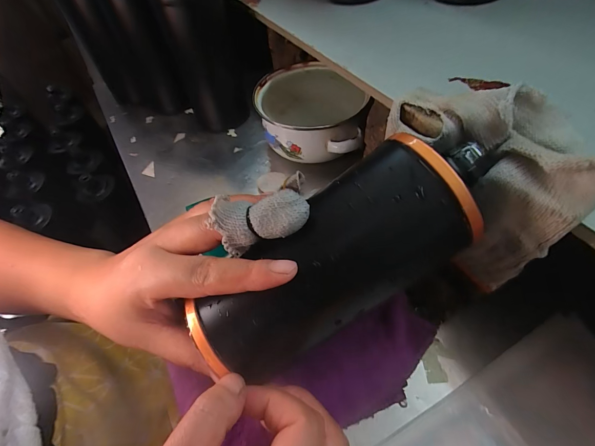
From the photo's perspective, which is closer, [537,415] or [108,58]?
[537,415]

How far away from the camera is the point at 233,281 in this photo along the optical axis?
15.3 cm

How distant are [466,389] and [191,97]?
0.492 m

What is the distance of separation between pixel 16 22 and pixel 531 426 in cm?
189.0

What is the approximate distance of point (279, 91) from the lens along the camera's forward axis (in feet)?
1.223

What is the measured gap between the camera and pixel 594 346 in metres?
0.235

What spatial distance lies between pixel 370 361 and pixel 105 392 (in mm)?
237

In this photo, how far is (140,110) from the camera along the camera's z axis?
0.477 metres

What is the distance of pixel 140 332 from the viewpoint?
18.4 centimetres

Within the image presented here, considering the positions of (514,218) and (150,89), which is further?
(150,89)

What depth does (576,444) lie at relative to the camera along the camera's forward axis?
0.680 ft

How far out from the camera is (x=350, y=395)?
0.679 ft

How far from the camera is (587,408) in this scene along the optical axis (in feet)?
0.712

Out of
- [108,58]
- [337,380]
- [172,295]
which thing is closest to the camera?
[172,295]

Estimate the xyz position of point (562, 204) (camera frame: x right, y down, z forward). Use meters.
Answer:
(0.127, -0.009, 0.144)

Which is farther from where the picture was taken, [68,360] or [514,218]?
[68,360]

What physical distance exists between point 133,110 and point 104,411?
0.424 meters

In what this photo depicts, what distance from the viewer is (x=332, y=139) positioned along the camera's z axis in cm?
33.0

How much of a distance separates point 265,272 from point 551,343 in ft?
0.810

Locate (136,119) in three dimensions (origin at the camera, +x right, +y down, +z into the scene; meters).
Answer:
(-0.255, -0.165, 0.471)

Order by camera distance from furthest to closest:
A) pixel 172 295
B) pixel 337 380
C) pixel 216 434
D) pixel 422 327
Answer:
1. pixel 422 327
2. pixel 337 380
3. pixel 172 295
4. pixel 216 434

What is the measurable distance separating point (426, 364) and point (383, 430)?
0.060 m

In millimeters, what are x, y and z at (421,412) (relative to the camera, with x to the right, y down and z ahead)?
(93, 142, 223)
